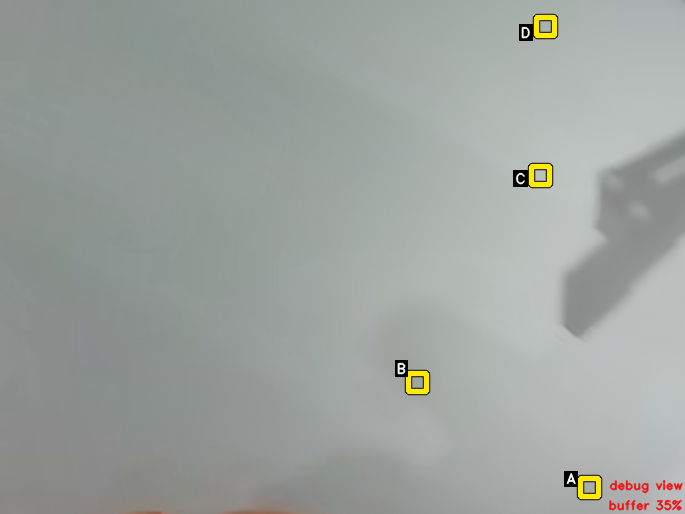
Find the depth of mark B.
518mm
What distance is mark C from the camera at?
660mm
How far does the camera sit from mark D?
785mm
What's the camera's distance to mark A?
508mm
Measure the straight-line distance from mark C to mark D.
150mm
